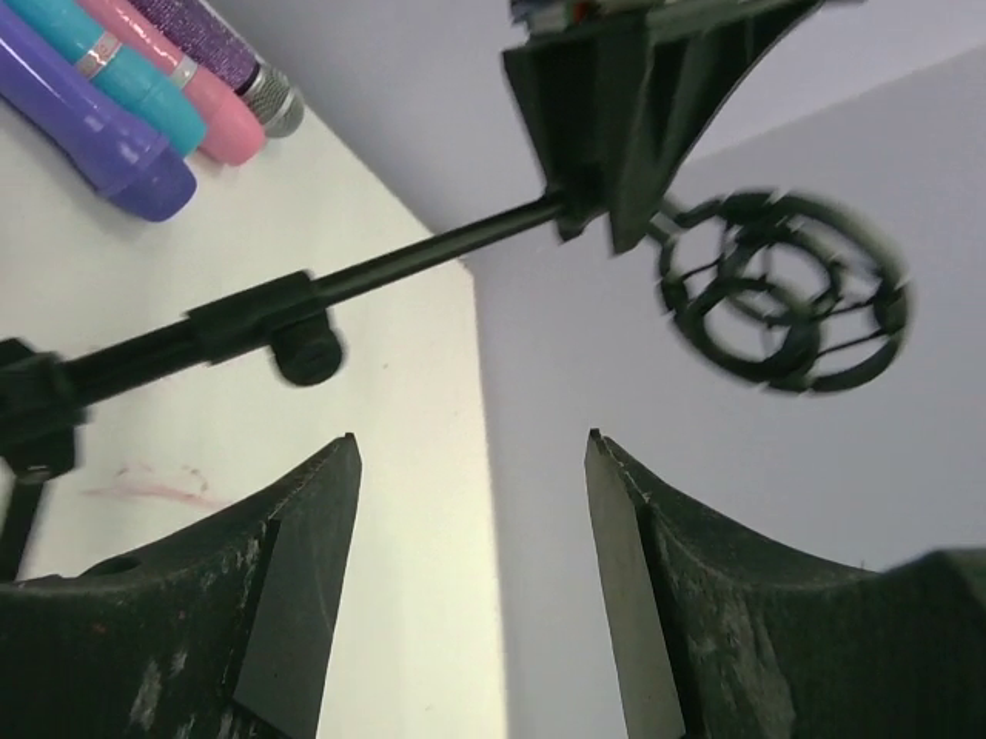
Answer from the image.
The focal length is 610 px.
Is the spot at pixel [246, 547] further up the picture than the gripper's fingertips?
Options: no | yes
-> no
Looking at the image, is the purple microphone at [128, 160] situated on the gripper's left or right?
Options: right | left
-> left
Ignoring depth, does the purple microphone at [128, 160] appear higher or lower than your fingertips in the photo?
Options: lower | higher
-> higher
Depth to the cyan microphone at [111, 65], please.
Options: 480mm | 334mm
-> 334mm
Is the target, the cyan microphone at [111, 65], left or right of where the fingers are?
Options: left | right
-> left
